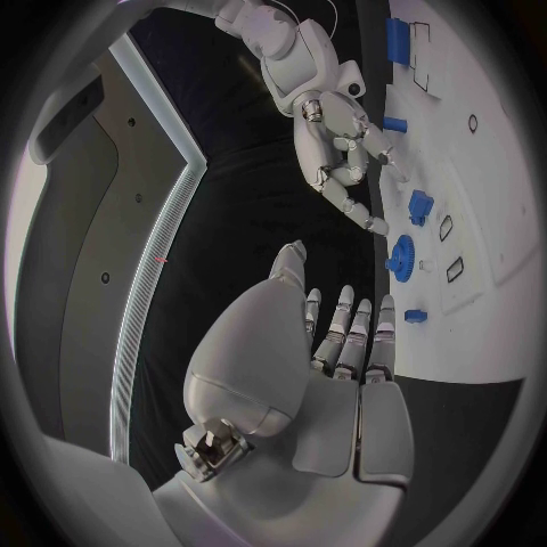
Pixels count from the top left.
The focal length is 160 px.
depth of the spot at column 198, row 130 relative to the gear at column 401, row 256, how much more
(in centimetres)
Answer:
112.3
